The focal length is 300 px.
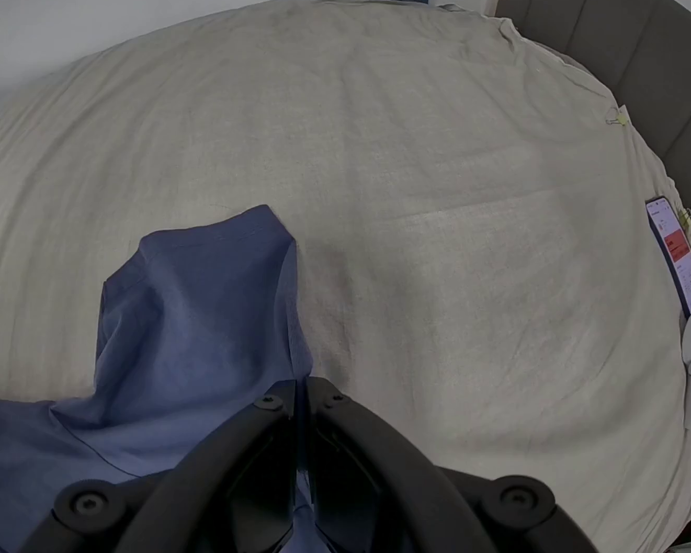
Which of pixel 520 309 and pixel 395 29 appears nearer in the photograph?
pixel 520 309

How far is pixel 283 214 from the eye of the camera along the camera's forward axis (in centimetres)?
21.5

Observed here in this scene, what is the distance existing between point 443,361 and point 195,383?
0.497ft

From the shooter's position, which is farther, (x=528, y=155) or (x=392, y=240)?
(x=528, y=155)

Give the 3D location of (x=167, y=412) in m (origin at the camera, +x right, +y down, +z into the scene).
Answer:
(-0.104, 0.085, 0.147)

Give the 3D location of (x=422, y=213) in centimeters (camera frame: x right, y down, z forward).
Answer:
(6.1, -4.8, 22.4)

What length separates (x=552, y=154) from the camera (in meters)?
0.270

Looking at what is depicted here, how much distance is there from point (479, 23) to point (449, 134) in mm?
530

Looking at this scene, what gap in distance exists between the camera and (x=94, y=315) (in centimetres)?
16.7

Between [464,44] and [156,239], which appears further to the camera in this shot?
[464,44]

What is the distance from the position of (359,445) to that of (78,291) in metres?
0.241

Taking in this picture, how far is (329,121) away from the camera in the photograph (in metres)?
0.266

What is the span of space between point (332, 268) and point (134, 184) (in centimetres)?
20.3

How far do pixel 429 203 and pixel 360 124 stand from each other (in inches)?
4.36

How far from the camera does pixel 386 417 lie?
0.539 ft

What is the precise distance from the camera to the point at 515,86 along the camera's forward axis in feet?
1.095

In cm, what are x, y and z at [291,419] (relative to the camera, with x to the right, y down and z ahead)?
(-1.5, 4.4, 8.3)

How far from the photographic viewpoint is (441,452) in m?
0.157

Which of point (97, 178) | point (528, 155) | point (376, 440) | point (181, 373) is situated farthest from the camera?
point (528, 155)

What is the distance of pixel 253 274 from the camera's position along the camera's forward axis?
182mm

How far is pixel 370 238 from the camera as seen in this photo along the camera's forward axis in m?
0.212

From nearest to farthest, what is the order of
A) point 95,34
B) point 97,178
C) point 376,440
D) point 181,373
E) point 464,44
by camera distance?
point 376,440 < point 181,373 < point 97,178 < point 464,44 < point 95,34

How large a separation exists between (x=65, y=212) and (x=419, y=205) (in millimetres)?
336
